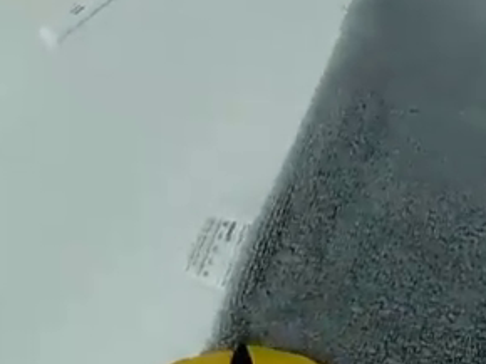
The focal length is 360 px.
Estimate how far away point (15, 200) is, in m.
0.185
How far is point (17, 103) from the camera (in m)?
0.232
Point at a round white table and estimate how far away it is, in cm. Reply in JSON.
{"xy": [34, 217], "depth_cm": 17.6}
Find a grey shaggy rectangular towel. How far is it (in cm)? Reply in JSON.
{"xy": [471, 217], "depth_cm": 12.0}
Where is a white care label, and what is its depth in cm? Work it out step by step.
Location: (210, 249)
Edges: (202, 280), (228, 218)
Size in the image = √((228 - 202)² + (280 - 218)²) = 67 px
Physical size ≈ 2.9 cm
Distance = focal length · physical size / size in the image = 360 · 2.9 / 67 = 15.6 cm
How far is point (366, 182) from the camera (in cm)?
13.4
